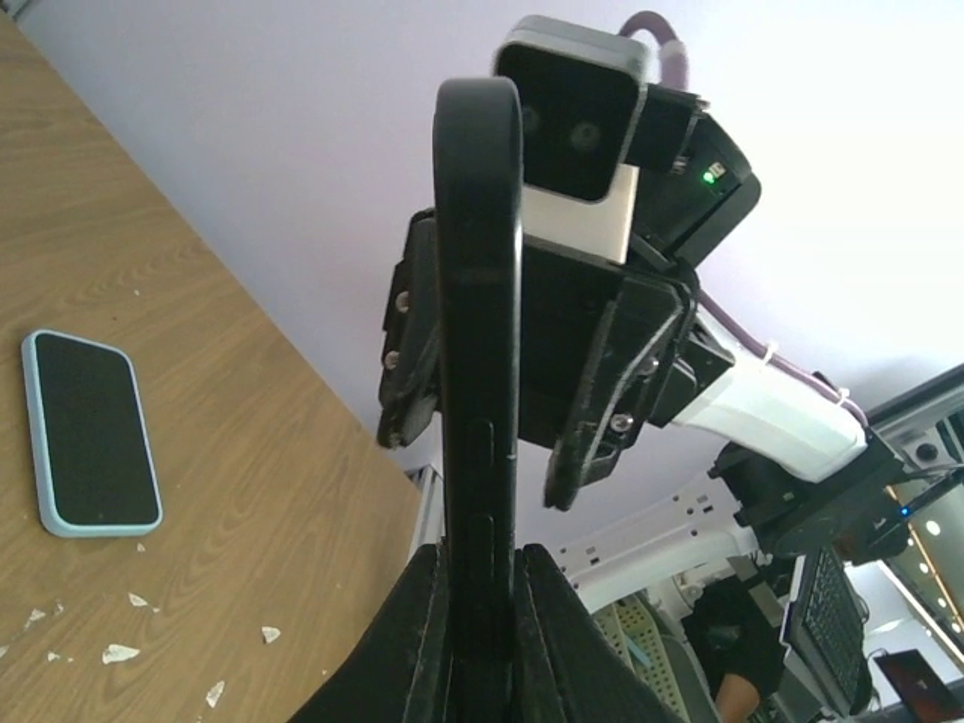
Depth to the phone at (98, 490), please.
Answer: Approximately 37.7 cm.
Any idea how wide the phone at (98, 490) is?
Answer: 7.7 cm or so.
